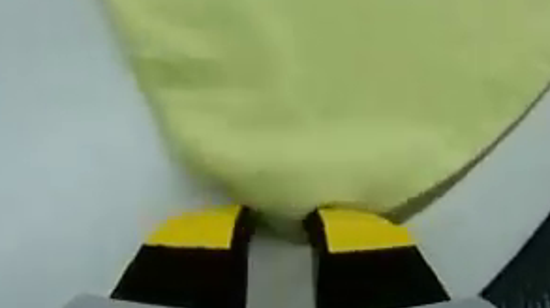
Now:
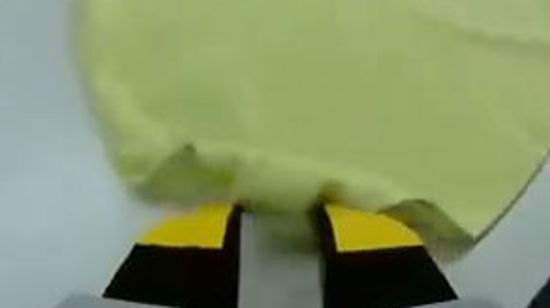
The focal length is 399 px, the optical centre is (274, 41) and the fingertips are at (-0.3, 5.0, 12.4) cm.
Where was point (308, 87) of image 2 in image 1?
out of view
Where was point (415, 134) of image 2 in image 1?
[430, 44]
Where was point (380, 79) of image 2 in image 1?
out of view
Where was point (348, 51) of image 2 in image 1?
out of view
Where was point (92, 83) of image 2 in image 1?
[113, 5]
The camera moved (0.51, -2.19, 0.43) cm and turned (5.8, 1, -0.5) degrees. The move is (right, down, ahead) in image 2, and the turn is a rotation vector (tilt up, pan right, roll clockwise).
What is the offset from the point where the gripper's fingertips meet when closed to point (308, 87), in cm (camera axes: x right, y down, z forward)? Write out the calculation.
In image 1: out of view, so can't triangulate
Depth ~ 18.0 cm
Right of the camera = (x - centre x) * depth / focal length = (308 - 274) * 18.0 / 399 = 1.5 cm
Down from the camera = (y - centre y) * depth / focal length = (87 - 41) * 18.0 / 399 = 2.1 cm
Offset = (right, down, depth) - fingertips = (1.5, 2.1, 18.0) - (-0.3, 5.0, 12.4) = (1.8, -2.9, 5.6) cm
If I closed now, would that point be between the fingertips? no
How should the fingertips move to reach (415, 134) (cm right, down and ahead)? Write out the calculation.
In image 1: (430, 44)
Lens distortion: too large to triangulate
Depth ~ 17.0 cm
Right of the camera ~ 6.4 cm
Down from the camera ~ 4.2 cm
Offset = (right, down, depth) - fingertips = (6.4, 4.2, 17.0) - (-0.3, 5.0, 12.4) = (6.7, -0.8, 4.6) cm
If I closed now, would that point be between the fingertips? no
